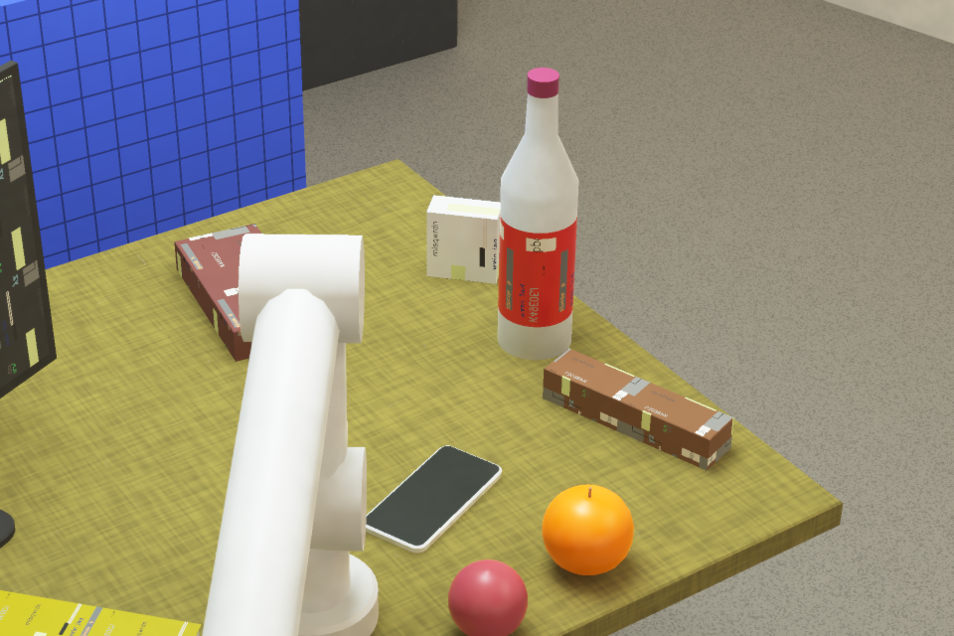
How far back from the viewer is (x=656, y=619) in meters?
2.570

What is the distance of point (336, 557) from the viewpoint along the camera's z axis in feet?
5.214

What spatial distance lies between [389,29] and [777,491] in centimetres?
221.6

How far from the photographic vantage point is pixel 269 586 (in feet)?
4.309

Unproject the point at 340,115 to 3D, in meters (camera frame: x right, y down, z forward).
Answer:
(-0.260, -0.385, 3.722)

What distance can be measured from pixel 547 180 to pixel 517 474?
0.283 metres

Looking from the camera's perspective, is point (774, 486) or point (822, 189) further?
point (822, 189)

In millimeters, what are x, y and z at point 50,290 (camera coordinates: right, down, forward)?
(-452, -29, 2070)

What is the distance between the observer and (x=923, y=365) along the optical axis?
305.9 cm

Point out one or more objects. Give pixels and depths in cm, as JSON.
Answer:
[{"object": "ball", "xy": [488, 599], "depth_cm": 159.4}, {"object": "box", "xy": [638, 408], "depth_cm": 184.6}]

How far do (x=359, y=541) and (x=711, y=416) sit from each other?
429mm

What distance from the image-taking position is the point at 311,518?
137.6 cm

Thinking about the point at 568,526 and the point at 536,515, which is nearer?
the point at 568,526

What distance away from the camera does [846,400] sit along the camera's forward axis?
2.978 m

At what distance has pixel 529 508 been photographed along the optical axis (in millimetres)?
1780

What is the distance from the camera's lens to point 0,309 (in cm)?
174.9

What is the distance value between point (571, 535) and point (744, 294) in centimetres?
161.5

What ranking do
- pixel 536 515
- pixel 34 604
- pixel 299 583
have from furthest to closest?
pixel 536 515
pixel 34 604
pixel 299 583
